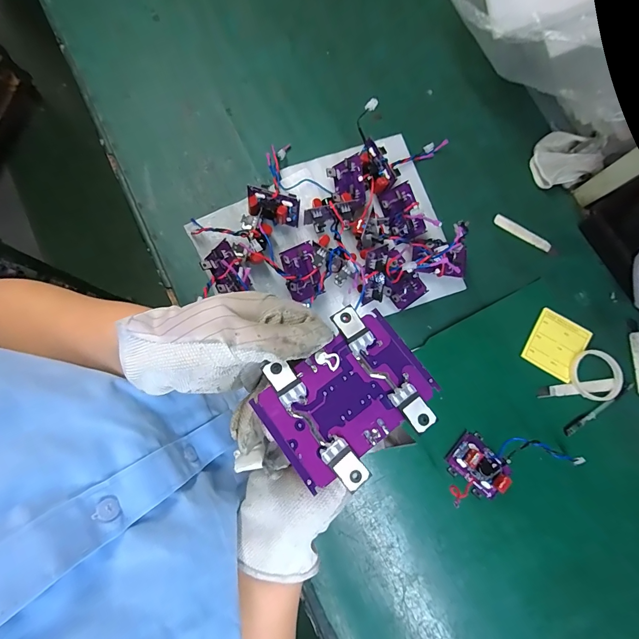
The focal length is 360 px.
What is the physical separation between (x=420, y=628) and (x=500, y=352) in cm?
47.8

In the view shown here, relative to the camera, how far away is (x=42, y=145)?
5.331 feet

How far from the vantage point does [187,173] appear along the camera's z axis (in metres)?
0.722

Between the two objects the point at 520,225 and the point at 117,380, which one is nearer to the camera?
the point at 117,380

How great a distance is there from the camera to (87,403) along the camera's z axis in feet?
0.700

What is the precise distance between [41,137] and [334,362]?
206.9 cm

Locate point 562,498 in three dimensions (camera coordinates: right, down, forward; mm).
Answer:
(402, 297, 602)

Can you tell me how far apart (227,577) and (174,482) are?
6.8cm

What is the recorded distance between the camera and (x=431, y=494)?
0.625m

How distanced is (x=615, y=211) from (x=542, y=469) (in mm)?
482

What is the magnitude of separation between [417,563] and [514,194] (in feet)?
2.315

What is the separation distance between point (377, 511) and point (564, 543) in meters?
0.305

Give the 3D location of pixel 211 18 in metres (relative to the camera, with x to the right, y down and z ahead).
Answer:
(-0.226, -0.631, 0.763)

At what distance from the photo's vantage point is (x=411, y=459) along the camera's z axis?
0.627 m

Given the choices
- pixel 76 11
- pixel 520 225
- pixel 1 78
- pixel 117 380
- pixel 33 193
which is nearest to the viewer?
pixel 117 380

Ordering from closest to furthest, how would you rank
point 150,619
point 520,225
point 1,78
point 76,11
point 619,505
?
point 150,619
point 619,505
point 520,225
point 76,11
point 1,78

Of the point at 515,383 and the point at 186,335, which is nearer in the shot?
the point at 186,335

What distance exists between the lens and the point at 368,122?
2.508 feet

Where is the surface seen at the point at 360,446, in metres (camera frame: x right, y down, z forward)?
(0.023, 0.073, 0.209)

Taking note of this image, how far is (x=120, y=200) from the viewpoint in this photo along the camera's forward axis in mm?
1707

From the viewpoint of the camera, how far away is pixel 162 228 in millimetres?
701

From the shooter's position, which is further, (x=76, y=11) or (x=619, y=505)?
(x=76, y=11)

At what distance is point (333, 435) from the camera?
0.687 feet
